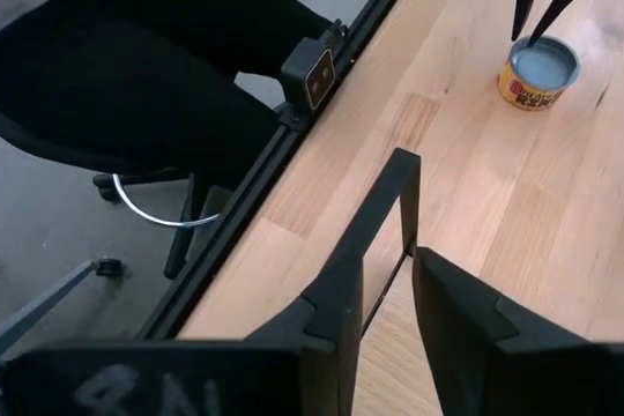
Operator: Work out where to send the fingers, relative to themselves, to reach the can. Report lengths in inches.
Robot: 6.5 to the right, 2.2 up, 10.9 forward
